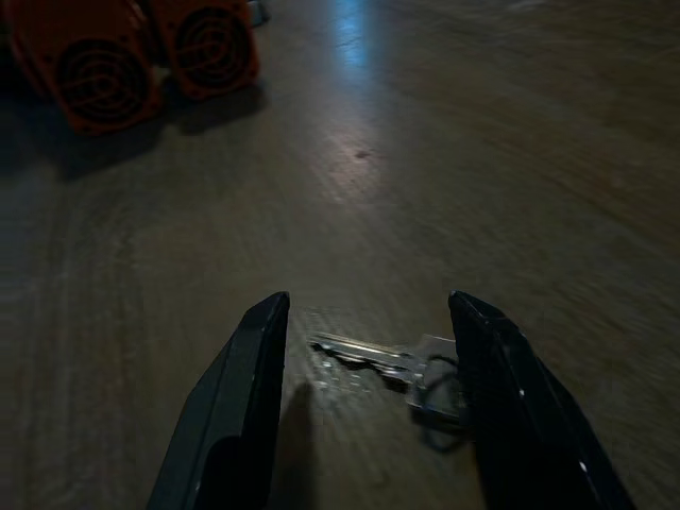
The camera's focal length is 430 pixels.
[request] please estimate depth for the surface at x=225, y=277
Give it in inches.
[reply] 6.4
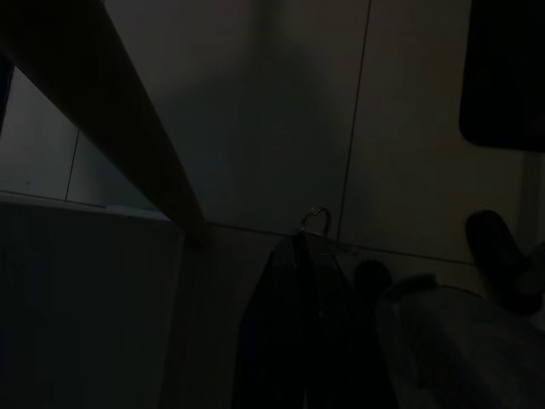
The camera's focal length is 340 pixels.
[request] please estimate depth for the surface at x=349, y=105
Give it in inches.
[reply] 25.5
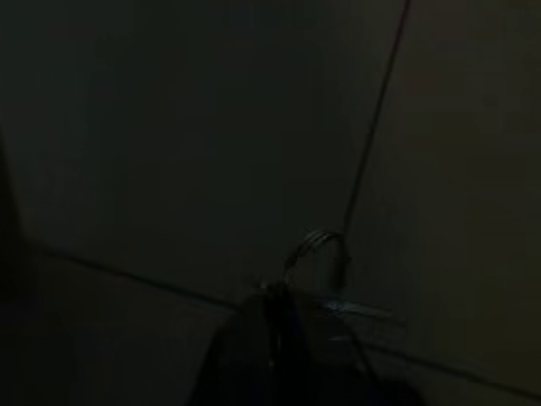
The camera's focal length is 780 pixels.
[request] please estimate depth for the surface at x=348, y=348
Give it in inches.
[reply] 3.6
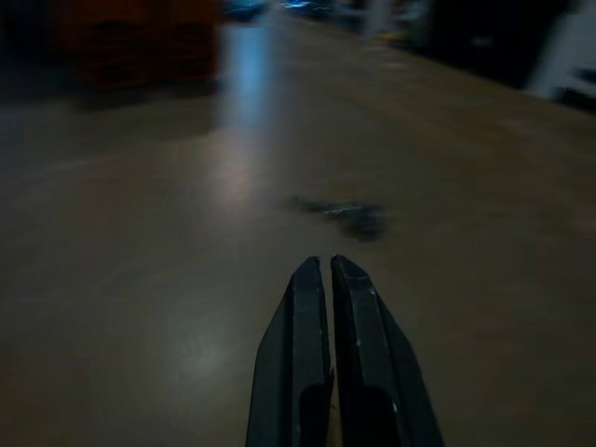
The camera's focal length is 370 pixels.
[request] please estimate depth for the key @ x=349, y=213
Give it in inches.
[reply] 8.3
